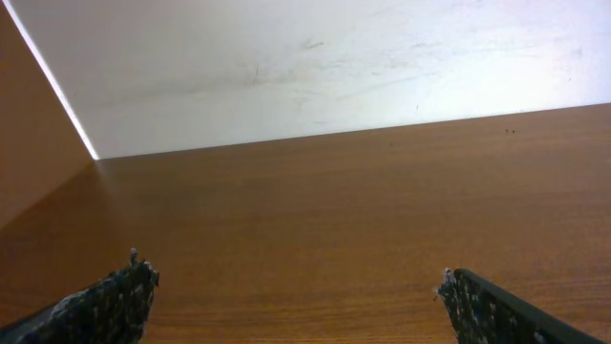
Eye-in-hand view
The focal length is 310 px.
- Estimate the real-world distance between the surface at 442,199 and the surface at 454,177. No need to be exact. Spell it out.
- Two inches.
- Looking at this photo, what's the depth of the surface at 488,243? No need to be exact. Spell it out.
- Thirteen inches.
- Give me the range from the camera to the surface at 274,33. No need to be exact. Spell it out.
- Twenty-one inches.
